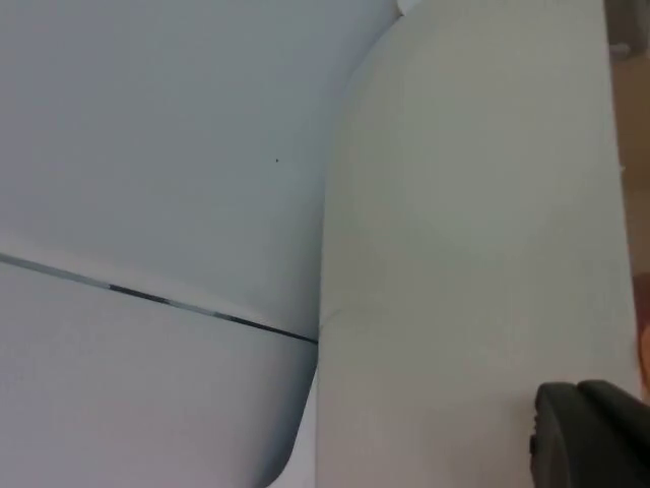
The camera depth at the surface at (192, 284) is 37.7 cm.
The camera depth at the surface at (284, 378) is 49.0 cm.
The camera depth at the surface at (75, 342) is 31.5 cm.
The camera depth at the surface at (80, 309) is 31.3 cm.
The camera depth at the surface at (234, 459) is 45.9 cm.
